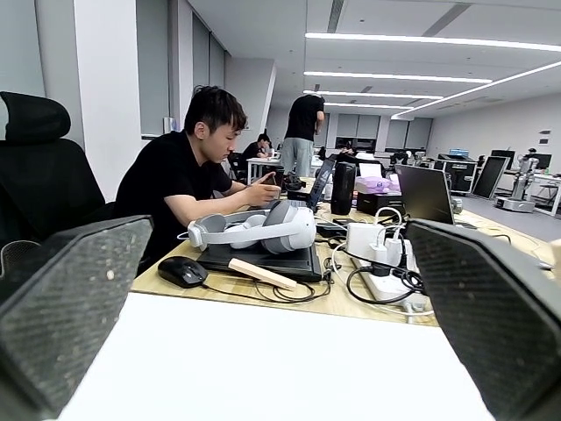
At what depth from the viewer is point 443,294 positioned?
2.72 inches

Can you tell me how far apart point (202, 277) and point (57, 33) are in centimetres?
125.2

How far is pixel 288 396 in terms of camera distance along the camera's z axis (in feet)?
0.914

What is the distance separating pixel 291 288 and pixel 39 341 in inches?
18.20

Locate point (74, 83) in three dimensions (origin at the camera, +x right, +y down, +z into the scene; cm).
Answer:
(-84.6, -55.2, 109.5)

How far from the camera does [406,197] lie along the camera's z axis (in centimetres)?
94.1

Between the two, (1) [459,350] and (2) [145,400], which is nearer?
(1) [459,350]

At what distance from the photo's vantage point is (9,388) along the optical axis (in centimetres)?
4.3

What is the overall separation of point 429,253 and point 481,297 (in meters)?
0.017

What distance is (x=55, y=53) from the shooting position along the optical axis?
3.467 ft

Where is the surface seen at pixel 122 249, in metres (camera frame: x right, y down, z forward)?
(-0.043, 0.009, 0.073)

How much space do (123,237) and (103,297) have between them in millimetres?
16

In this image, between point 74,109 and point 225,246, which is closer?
point 225,246

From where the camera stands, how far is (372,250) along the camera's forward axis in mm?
554

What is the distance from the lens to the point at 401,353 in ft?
1.142

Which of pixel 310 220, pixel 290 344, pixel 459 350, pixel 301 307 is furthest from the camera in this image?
pixel 310 220

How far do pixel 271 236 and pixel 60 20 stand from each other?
4.168ft

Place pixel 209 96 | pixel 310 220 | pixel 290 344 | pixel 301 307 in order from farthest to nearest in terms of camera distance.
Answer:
pixel 209 96 > pixel 310 220 > pixel 301 307 > pixel 290 344

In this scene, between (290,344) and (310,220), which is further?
(310,220)

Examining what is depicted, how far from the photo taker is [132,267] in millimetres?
78

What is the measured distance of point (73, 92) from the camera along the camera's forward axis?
1.104 meters

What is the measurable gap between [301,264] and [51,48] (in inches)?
52.71

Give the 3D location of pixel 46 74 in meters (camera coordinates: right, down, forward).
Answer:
(-0.962, -0.586, 1.078)
